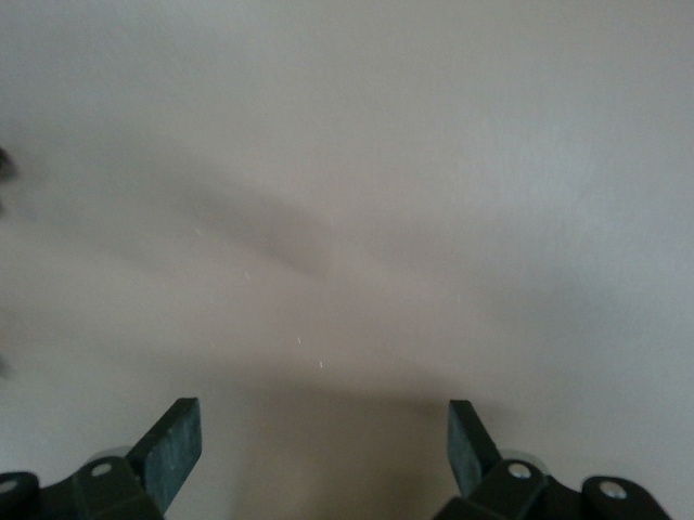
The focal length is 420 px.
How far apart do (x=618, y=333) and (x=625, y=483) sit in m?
0.245

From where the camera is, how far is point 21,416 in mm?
324

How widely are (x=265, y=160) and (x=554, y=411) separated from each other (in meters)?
0.285

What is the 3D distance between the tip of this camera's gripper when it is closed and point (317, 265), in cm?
13.5

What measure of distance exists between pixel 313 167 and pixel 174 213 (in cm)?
9.6

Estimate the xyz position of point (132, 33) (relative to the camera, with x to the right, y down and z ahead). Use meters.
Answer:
(-0.124, -0.132, 0.238)

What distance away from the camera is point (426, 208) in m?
0.272

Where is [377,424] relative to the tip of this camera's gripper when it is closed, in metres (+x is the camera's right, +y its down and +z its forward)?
(0.032, 0.062, 0.163)

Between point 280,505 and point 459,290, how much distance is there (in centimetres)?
23.9

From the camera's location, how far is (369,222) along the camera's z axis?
27.5cm

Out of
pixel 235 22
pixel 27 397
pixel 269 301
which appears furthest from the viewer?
pixel 27 397

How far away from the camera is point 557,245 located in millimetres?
280

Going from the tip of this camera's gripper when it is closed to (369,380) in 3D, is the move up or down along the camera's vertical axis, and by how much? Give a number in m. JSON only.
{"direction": "down", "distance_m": 0.025}

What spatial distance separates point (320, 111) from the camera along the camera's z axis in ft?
0.826

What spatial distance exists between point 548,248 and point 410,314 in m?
0.103

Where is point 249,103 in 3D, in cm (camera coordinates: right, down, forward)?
(-6.0, -9.6, 25.0)

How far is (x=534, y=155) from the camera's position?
26.1cm

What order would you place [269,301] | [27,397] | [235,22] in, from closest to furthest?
[235,22] → [269,301] → [27,397]

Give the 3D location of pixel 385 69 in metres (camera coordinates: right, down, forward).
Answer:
(0.020, -0.114, 0.245)

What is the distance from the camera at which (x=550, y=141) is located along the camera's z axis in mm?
258

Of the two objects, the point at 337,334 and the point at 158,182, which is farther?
the point at 337,334

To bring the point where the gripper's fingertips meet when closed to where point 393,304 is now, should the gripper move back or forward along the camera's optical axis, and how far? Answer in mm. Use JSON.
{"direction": "forward", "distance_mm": 130}

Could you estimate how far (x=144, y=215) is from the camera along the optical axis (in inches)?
10.71

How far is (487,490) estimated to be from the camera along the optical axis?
0.097m

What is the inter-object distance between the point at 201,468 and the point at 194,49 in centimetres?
31.0

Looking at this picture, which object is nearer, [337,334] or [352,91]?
[352,91]

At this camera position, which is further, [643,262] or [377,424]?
[377,424]
